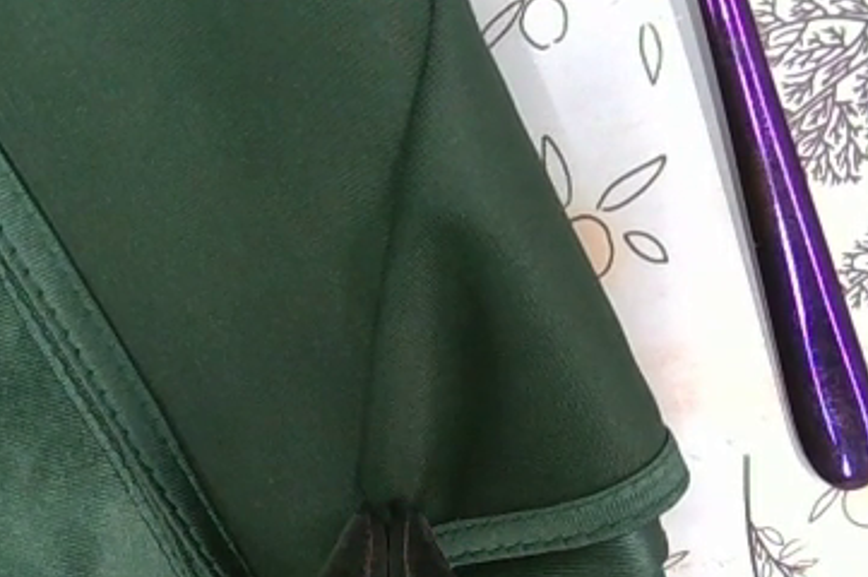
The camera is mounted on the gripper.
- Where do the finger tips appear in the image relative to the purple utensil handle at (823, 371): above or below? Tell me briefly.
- The finger tips appear below the purple utensil handle at (823, 371) in the image.
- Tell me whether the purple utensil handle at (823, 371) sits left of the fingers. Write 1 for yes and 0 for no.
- 0
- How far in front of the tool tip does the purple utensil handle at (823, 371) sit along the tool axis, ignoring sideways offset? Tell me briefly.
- 1.1 cm.
